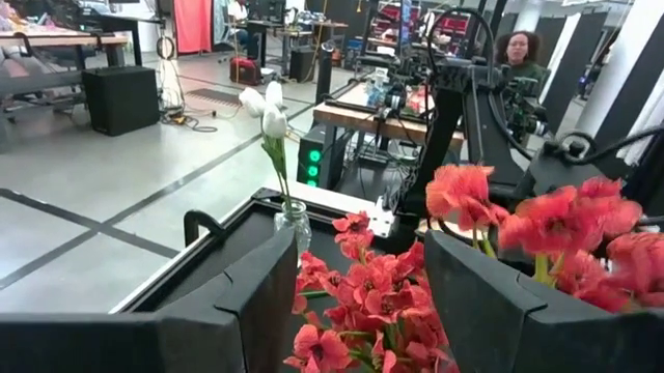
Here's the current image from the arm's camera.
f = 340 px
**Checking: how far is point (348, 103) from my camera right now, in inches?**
75.1 inches

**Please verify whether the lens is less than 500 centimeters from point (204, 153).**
yes

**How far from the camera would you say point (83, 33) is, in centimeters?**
294.6 centimeters

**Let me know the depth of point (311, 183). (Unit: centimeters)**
234.9 centimeters

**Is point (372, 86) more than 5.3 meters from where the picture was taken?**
no

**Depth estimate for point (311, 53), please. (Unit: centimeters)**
579.2 centimeters

